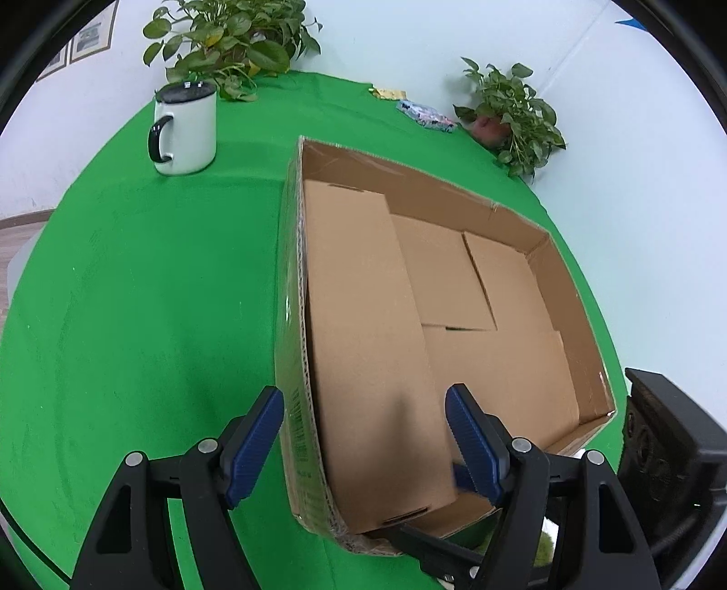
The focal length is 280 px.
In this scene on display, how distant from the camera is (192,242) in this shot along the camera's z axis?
0.867 ft

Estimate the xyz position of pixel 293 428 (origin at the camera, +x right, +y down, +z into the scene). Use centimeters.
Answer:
(-4.6, 7.5, 16.9)

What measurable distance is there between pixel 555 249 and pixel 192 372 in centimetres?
57.4

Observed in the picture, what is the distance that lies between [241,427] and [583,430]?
448 mm

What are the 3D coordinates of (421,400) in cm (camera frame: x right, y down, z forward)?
(3.9, 5.8, 18.1)

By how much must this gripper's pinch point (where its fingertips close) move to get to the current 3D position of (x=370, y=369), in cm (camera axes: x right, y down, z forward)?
(0.4, 0.1, 4.7)

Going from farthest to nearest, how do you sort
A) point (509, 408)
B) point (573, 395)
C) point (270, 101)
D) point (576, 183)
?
point (576, 183), point (270, 101), point (573, 395), point (509, 408)

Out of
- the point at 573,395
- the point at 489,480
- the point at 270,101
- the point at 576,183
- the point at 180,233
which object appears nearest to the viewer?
the point at 489,480

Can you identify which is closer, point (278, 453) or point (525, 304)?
point (278, 453)

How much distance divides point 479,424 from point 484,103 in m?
1.112

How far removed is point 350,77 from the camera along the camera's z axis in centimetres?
76.9

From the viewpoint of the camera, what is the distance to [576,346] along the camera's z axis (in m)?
0.370

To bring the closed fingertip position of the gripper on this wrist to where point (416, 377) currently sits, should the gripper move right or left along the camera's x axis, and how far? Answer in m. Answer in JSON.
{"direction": "right", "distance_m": 0.036}

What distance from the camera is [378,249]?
0.233 meters

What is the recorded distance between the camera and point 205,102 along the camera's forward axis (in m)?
0.237

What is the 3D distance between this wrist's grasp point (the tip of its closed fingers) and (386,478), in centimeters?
6.6

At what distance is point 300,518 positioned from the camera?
16.8 cm

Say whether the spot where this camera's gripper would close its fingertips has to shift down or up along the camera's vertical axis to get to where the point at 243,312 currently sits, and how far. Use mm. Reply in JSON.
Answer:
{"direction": "up", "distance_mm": 37}

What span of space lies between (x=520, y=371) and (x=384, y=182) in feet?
1.047

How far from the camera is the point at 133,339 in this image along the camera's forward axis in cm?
19.5

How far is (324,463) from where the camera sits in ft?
0.449

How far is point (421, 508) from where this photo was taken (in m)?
0.142

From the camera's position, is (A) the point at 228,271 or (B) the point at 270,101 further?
(B) the point at 270,101

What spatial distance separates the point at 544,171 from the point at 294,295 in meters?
1.135

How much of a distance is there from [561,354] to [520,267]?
0.181 m

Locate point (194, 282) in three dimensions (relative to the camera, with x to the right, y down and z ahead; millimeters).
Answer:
(-171, -32, 246)

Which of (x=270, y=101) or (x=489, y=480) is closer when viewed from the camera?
(x=489, y=480)
